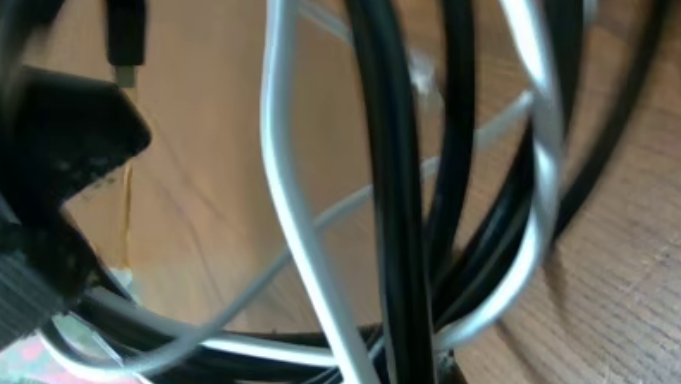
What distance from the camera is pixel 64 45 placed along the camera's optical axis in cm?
74.5

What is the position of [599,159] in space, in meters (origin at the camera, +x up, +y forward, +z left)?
(0.010, 0.154, -0.075)

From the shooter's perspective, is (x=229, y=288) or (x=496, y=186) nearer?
(x=496, y=186)

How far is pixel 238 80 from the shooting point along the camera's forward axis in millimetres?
437

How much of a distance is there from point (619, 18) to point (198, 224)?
449 mm

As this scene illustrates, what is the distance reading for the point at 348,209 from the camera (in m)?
0.29

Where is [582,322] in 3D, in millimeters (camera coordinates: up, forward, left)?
(-39, 158, -72)

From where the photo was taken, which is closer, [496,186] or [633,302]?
[633,302]

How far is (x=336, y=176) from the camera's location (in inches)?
11.73

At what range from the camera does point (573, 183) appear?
162 millimetres

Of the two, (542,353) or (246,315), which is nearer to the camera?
(542,353)

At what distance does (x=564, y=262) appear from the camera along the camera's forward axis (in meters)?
0.16

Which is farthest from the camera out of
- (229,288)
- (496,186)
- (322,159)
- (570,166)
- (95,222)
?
(95,222)

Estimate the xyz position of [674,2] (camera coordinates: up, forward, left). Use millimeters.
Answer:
(48, 135, -85)

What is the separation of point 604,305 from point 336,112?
181 mm

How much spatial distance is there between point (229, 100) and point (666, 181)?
14.45 inches

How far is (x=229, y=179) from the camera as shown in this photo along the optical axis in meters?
0.45

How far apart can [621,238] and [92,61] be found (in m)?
0.75

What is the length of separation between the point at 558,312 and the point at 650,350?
0.105 ft

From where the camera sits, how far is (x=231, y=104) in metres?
0.45

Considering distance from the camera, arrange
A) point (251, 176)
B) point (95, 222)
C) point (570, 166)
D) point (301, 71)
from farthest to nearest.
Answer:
point (95, 222)
point (251, 176)
point (301, 71)
point (570, 166)

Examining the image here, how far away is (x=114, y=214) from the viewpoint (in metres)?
0.88

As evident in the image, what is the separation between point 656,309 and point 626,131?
0.05 meters
